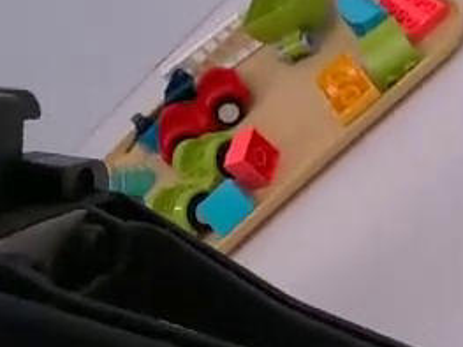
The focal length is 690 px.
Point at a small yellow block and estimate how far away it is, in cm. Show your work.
Position in the image: (347, 87)
Edges: (327, 102), (363, 74)
Apparent size = sqrt((363 - 327)**2 + (102 - 74)**2) = 46 px
Real size ~ 3.1 cm
Distance = focal length * real size / apparent size = 690 * 3.1 / 46 = 46.5 cm
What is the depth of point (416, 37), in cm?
48.0
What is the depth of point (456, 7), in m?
0.466
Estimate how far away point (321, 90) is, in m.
0.489
